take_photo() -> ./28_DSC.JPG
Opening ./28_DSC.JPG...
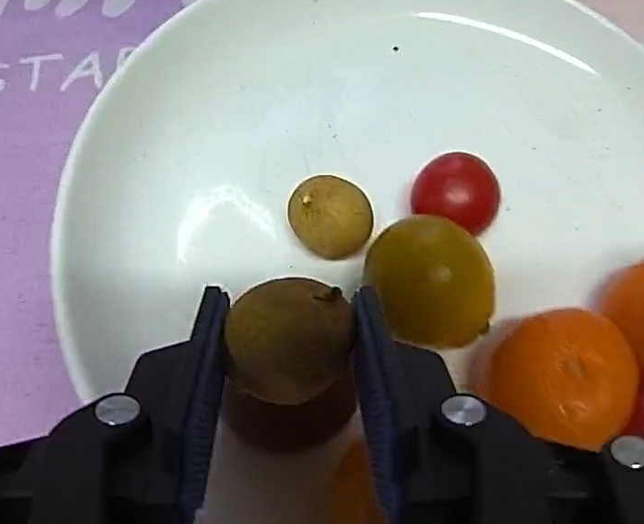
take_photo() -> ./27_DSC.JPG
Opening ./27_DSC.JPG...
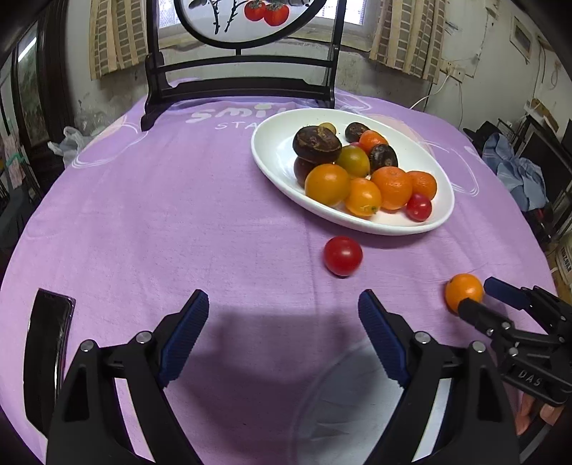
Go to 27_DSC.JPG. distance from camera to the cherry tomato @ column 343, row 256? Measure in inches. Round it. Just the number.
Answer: 6
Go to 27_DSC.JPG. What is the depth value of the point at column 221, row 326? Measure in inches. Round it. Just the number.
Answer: 5
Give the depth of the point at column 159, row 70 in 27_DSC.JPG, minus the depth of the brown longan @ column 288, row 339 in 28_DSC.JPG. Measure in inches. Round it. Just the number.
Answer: 7
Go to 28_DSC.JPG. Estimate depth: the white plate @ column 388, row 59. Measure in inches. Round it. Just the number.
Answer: 9
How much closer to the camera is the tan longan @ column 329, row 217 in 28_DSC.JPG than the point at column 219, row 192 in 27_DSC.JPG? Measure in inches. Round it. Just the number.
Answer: 2
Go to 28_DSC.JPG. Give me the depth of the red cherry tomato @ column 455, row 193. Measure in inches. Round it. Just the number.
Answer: 7
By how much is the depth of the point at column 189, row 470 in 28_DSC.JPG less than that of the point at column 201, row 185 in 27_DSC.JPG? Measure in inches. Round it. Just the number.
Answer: 6
